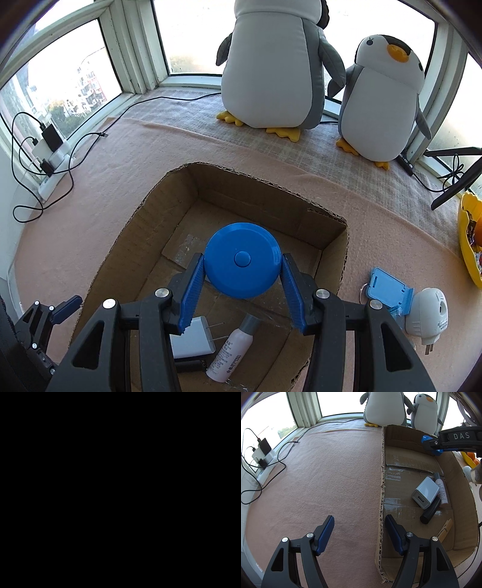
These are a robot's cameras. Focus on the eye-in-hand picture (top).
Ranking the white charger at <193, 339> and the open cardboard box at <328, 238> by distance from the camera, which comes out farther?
the open cardboard box

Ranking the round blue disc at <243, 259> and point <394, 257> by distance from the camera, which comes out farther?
point <394, 257>

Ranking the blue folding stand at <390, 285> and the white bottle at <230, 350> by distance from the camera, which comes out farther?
the blue folding stand

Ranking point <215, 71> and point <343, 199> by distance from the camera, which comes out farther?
point <215, 71>

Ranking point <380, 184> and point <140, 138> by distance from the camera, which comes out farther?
point <140, 138>

